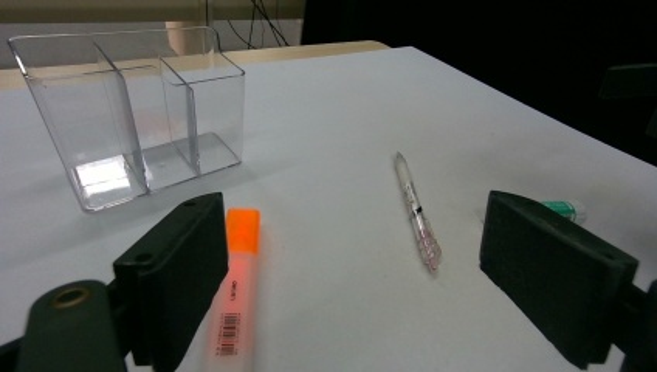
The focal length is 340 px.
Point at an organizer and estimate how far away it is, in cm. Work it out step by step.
Pixel: (138, 90)
Edges: (46, 127), (232, 63)
Span in pixels = sqrt((232 - 46)**2 + (127 - 63)**2) = 197 px
Physical span ~ 13.2 cm
Depth = focal length * physical span / span in pixels = 340 * 13.2 / 197 = 22.8 cm
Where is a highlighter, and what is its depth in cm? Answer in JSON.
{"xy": [233, 303], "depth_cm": 19.5}
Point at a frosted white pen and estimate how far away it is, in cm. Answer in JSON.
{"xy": [428, 244], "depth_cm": 27.6}
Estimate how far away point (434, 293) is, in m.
0.241
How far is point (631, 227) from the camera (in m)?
0.346
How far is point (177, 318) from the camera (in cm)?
6.6
